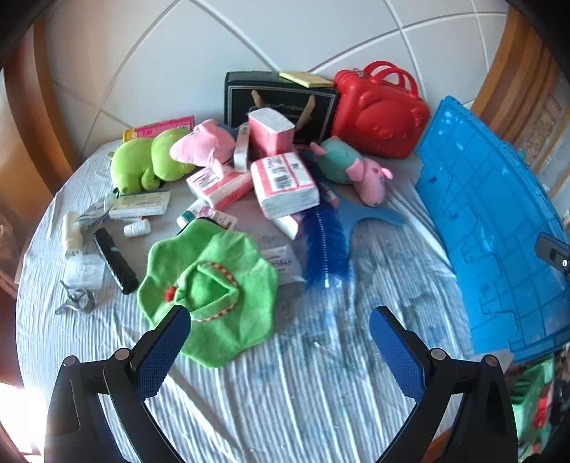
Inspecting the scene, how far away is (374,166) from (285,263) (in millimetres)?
321

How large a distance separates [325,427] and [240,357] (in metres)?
0.173

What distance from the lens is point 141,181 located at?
1.258 ft

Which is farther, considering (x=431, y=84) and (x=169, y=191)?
(x=431, y=84)

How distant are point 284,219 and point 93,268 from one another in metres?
0.380

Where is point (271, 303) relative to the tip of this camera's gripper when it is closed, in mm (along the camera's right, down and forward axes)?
(-14, 53, 182)

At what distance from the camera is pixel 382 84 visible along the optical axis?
1.368 feet

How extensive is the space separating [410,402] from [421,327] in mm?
148

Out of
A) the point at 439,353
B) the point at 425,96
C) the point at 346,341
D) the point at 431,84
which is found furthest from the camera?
the point at 425,96

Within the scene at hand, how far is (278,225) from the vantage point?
404 millimetres

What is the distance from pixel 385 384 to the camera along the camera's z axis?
11.05 inches

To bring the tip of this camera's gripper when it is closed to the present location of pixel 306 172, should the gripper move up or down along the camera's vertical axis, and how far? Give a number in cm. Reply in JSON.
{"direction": "up", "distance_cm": 14.6}

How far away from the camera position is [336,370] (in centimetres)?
28.9

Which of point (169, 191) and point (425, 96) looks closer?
point (169, 191)

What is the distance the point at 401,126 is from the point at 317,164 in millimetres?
284

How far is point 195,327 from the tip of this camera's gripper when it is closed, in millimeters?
209

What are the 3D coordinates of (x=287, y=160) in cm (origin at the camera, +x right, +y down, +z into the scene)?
(1.1, -14.4, 36.3)

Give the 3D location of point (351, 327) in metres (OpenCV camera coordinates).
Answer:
(0.115, 0.138, 0.329)

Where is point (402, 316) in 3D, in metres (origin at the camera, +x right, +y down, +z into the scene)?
(0.224, 0.135, 0.347)

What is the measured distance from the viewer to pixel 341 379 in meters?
0.282

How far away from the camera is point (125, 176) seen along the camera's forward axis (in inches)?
14.09

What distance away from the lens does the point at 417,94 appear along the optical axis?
42.9 cm

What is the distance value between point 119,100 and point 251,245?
0.617 m

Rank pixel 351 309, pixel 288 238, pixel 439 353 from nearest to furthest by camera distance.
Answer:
pixel 439 353
pixel 351 309
pixel 288 238

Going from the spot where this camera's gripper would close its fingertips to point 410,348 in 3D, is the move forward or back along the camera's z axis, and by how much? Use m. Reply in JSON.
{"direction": "back", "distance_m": 0.061}

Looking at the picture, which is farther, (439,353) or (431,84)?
(431,84)

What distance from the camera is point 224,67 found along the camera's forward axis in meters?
0.438
